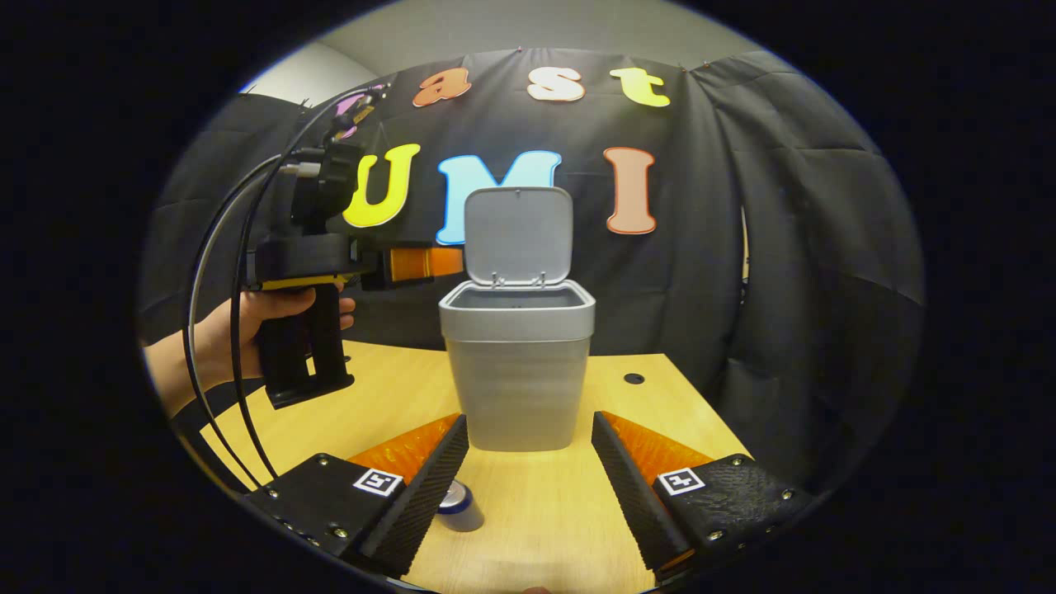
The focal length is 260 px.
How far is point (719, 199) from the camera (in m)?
0.566
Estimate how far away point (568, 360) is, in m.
0.325
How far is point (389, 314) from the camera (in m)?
0.766
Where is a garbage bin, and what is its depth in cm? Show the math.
Location: (518, 310)
Opposite edges: (440, 319), (593, 319)
Apparent size = 593 - 440 = 153 px
Physical size: about 18.6 cm
Depth = focal length * physical size / apparent size = 260 * 18.6 / 153 = 31.6 cm
